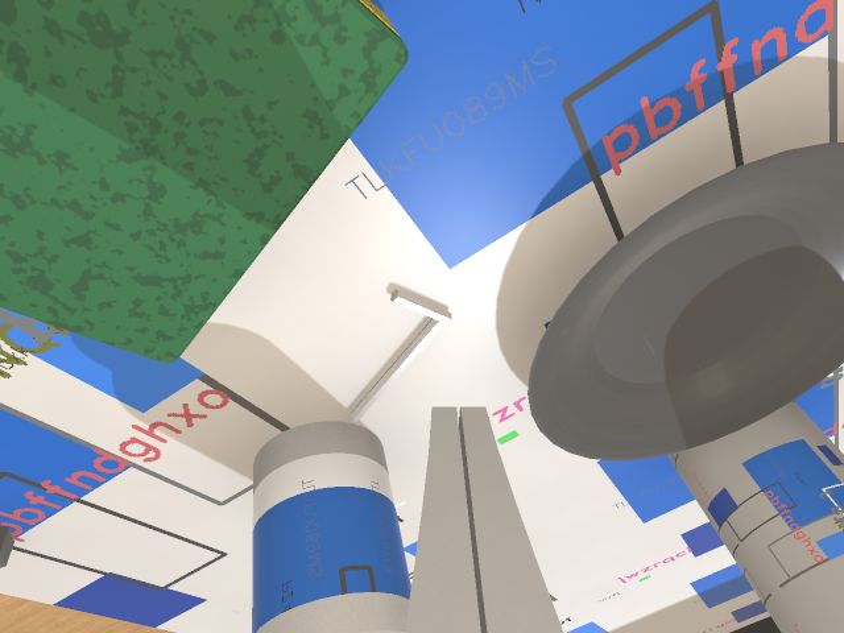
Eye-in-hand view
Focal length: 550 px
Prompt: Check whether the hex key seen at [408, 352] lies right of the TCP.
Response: no

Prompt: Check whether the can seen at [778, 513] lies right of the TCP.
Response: yes

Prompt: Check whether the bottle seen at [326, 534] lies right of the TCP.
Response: no

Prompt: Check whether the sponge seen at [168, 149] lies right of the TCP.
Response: no

